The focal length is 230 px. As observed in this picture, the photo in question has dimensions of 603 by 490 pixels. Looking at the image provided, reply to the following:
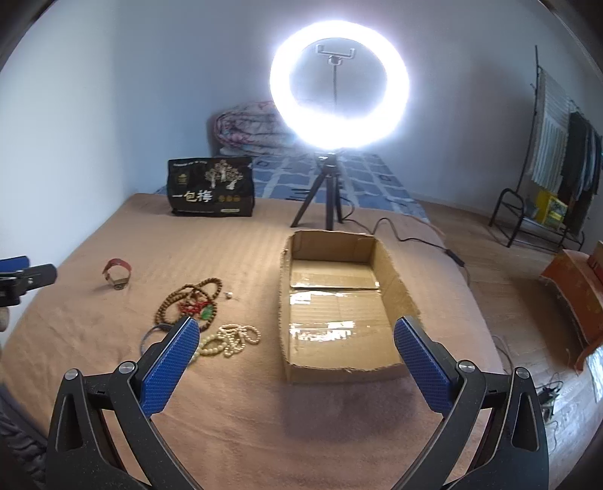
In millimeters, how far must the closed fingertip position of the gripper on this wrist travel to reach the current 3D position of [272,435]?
184

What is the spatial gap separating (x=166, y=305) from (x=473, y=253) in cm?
150.7

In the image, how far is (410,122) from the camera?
136.5cm

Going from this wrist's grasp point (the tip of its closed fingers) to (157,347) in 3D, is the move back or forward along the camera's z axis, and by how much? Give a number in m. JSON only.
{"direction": "back", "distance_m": 0.054}

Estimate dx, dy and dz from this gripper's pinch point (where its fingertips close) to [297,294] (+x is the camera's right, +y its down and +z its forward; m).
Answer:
(0.000, 0.034, 0.243)

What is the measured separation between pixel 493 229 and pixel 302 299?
1.956 metres

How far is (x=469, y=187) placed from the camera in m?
1.531

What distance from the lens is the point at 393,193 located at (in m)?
0.846

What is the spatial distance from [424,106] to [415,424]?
183.4cm

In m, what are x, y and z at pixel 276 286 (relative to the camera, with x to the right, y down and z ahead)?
(-0.033, 0.061, 0.394)

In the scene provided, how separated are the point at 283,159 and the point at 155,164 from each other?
0.630 m

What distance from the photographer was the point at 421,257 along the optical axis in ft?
1.600

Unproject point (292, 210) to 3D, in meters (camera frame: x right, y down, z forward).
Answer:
(-0.011, -0.111, 0.631)

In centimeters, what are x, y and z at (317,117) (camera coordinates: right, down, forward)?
(4.1, -25.9, 39.7)

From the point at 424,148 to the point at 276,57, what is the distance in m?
1.571

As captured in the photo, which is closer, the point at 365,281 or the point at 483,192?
the point at 365,281

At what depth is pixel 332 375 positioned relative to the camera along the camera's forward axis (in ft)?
0.718

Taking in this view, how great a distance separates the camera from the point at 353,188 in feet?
2.755

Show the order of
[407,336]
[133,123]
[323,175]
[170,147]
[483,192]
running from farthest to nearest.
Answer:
1. [483,192]
2. [170,147]
3. [133,123]
4. [323,175]
5. [407,336]

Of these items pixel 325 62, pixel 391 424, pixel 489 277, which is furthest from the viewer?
pixel 489 277

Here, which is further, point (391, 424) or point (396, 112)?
point (396, 112)

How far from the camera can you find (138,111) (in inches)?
22.12

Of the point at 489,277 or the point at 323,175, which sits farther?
the point at 489,277

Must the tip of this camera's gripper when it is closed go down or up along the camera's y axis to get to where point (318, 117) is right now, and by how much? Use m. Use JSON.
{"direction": "up", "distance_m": 0.294}

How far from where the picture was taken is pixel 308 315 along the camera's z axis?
1.112 ft

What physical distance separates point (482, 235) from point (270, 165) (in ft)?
5.092

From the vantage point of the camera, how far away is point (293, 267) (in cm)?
42.2
